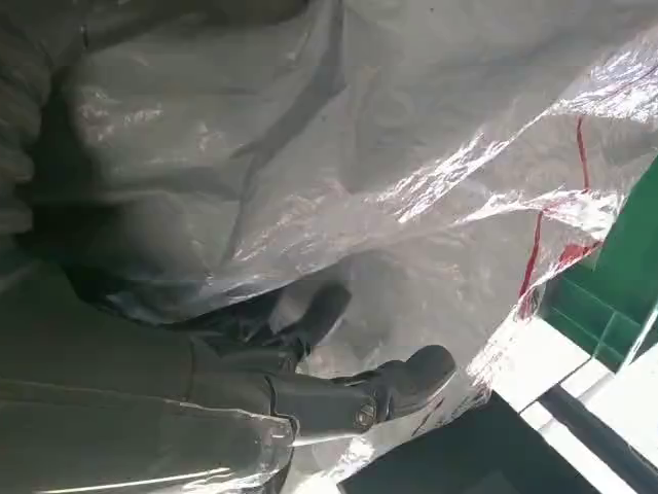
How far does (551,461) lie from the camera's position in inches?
11.81

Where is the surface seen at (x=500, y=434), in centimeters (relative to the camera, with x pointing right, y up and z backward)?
(12.4, -13.6, -31.7)

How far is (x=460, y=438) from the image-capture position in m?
0.319

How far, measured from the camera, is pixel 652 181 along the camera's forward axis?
0.318 m

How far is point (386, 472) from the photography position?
0.311 m

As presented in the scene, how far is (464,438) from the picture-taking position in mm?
319

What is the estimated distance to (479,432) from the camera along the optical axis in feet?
1.051

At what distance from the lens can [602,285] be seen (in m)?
0.385

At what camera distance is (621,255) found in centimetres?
36.0

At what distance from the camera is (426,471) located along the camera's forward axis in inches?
12.11
